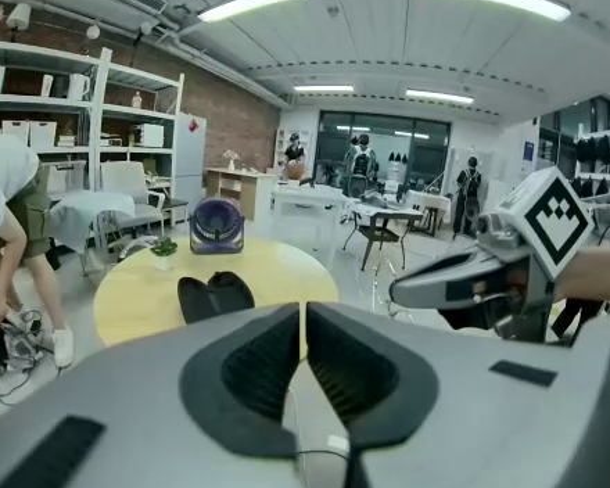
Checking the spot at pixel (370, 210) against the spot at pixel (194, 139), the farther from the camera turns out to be the spot at pixel (194, 139).
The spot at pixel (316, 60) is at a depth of 9 feet.
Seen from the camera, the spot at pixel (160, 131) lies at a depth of 6 feet.
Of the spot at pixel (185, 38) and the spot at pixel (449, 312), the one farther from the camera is the spot at pixel (185, 38).
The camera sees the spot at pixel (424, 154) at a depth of 14 feet.
